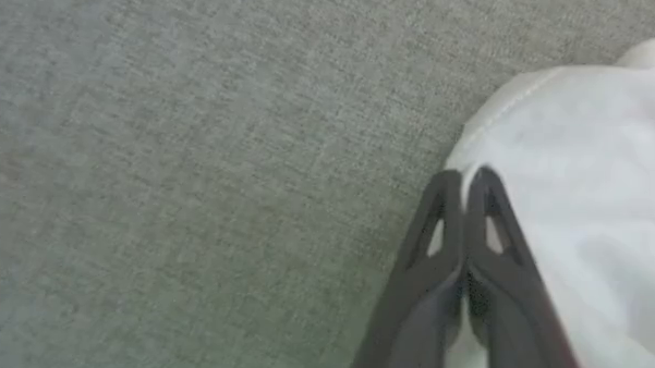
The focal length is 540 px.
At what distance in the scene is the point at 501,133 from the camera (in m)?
0.119

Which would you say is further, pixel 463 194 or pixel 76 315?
pixel 76 315

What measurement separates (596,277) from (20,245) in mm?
124

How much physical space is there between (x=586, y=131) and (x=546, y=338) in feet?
0.216

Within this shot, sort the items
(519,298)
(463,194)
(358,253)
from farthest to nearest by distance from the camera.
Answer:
(358,253) → (463,194) → (519,298)

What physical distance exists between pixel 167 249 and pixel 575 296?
0.089m

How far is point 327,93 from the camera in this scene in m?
0.132

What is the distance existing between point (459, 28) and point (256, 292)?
8.2 cm

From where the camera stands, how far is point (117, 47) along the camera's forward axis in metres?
0.135

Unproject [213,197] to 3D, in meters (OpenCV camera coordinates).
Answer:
(-0.025, 0.003, 0.130)

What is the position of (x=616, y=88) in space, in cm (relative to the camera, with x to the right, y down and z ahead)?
(6.9, -2.3, 11.6)

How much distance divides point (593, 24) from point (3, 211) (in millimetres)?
149

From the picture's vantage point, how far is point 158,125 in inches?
5.20

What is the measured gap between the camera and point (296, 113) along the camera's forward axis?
0.132m

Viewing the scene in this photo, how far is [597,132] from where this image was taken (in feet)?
0.378

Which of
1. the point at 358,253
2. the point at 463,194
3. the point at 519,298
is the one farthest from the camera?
the point at 358,253

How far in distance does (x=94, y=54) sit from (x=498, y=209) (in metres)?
0.100

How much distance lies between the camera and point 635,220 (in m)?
0.110

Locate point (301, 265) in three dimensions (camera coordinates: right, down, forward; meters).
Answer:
(-0.006, 0.018, 0.127)

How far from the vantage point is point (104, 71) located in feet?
0.441

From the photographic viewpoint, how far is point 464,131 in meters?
0.125

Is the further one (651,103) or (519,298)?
(651,103)

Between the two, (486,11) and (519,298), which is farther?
(486,11)
